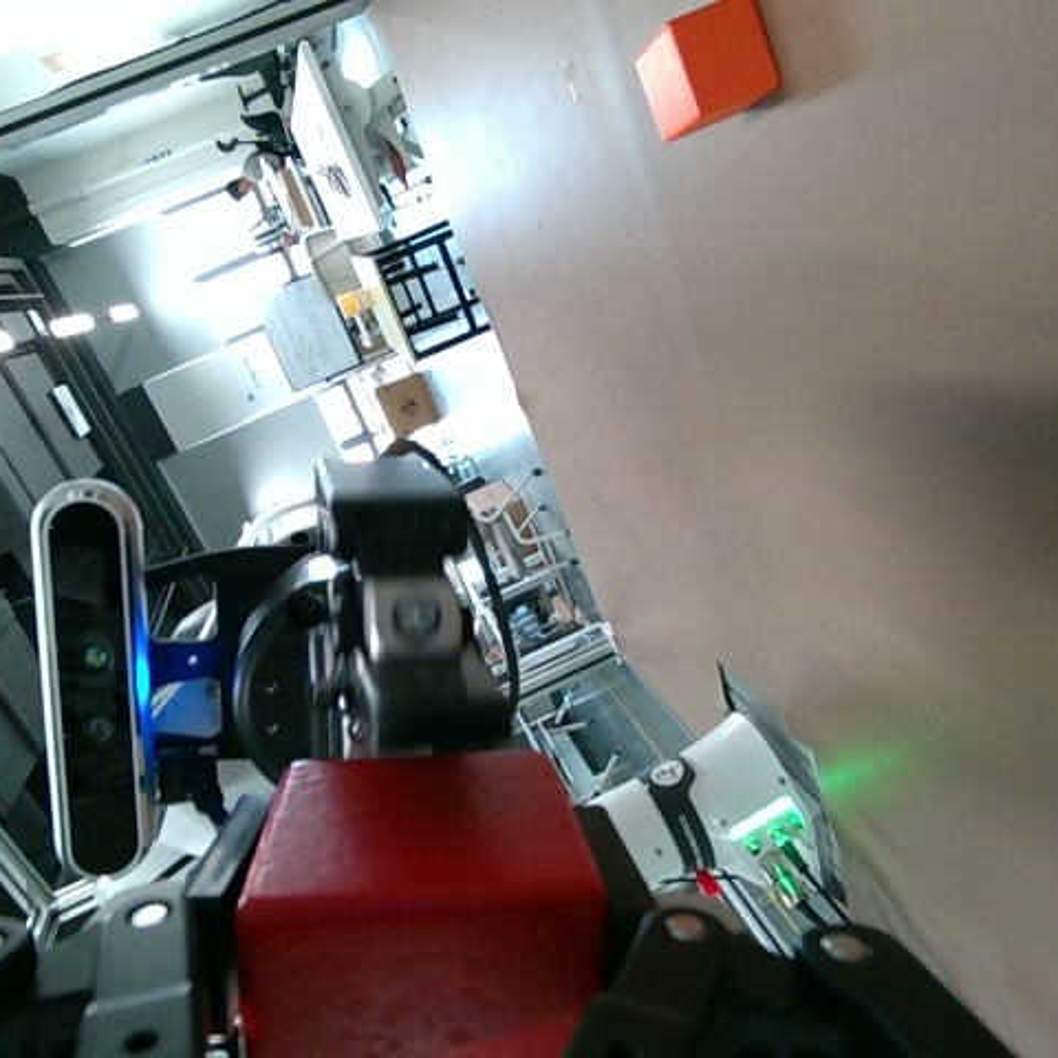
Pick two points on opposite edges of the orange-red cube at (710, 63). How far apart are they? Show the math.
Physical size ~ 6.8 cm
Edges: (643, 92), (767, 40)
Size in pixels = sqrt((767 - 643)**2 + (92 - 40)**2) = 134 px
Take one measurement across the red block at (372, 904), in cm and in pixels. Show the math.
Physical size ~ 5.1 cm
Edges: (239, 904), (607, 904)
Size in pixels = 607 - 239 = 368 px
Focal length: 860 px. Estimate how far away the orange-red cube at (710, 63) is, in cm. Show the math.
Depth = focal length * physical size / size in pixels = 860 * 6.8 / 134 = 43.6 cm
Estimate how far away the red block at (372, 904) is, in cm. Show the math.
Depth = focal length * physical size / size in pixels = 860 * 5.1 / 368 = 11.9 cm
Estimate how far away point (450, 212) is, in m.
1.321
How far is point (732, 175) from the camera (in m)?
0.517
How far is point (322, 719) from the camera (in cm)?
20.7
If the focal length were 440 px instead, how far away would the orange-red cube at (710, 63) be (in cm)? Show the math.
Depth = focal length * physical size / size in pixels = 440 * 6.8 / 134 = 22.3 cm
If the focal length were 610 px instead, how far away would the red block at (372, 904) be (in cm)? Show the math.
Depth = focal length * physical size / size in pixels = 610 * 5.1 / 368 = 8.5 cm
